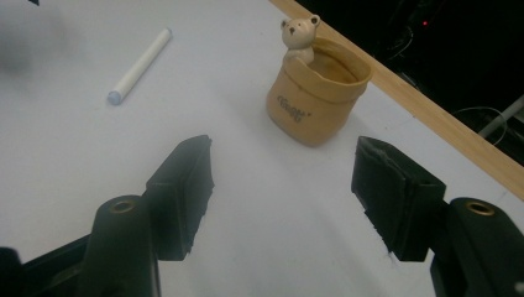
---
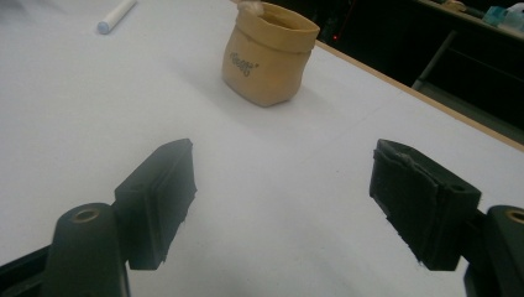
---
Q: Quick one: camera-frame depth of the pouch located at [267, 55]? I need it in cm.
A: 23 cm
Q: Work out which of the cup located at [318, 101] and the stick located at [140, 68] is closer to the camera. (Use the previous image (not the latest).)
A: the cup
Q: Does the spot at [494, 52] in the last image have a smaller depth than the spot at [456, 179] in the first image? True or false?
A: false
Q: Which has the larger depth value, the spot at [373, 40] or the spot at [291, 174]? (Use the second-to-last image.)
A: the spot at [373, 40]
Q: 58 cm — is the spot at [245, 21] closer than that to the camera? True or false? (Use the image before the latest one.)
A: true
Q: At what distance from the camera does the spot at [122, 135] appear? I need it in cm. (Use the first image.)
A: 23 cm
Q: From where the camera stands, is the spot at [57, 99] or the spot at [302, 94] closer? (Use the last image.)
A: the spot at [57, 99]
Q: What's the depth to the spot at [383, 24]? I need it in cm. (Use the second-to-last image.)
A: 148 cm
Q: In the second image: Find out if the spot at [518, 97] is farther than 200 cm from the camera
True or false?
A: false
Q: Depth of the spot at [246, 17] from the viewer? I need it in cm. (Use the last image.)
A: 23 cm
